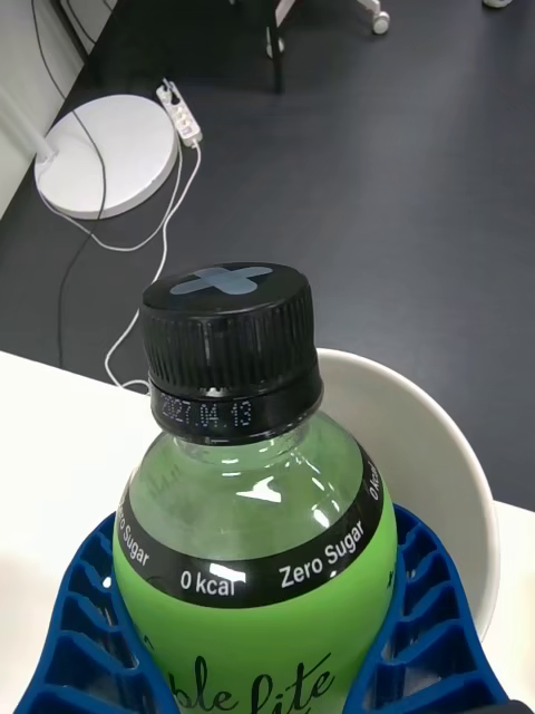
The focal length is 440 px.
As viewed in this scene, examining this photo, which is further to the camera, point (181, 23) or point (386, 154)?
point (181, 23)

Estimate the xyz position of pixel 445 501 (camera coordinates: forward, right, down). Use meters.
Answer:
(0.268, 0.112, 0.087)

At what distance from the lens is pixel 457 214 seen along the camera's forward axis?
1.345 m

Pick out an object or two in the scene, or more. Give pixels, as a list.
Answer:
- plastic bottle (250, 524)

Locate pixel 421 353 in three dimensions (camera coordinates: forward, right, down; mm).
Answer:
(1210, 437, -21)

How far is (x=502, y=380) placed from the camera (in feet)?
3.779

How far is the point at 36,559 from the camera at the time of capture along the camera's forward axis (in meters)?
0.484

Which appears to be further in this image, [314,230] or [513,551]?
[314,230]

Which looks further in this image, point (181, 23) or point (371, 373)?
point (181, 23)

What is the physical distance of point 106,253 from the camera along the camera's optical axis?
150.3cm

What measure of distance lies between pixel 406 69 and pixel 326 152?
0.475 m

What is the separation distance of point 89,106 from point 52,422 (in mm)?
1658

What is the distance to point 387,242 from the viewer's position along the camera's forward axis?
1.348 metres

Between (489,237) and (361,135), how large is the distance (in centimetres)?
57.5

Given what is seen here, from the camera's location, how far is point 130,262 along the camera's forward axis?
147.3 cm

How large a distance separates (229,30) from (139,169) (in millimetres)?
815

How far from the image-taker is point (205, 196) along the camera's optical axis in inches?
59.92

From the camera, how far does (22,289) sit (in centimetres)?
150.5
